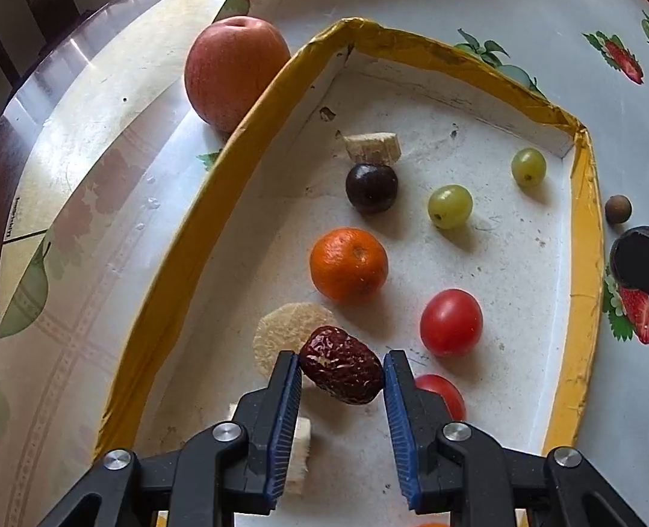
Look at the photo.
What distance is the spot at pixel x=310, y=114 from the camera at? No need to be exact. I'd estimate 0.22 m.
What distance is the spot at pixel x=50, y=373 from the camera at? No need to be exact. I'd estimate 0.14 m.
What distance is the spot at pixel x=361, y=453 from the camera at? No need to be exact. I'd estimate 0.15 m.
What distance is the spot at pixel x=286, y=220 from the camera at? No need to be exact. I'd estimate 0.20 m.
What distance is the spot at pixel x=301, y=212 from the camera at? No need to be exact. I'd estimate 0.20 m.
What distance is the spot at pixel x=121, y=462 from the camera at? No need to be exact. I'd estimate 0.06 m.
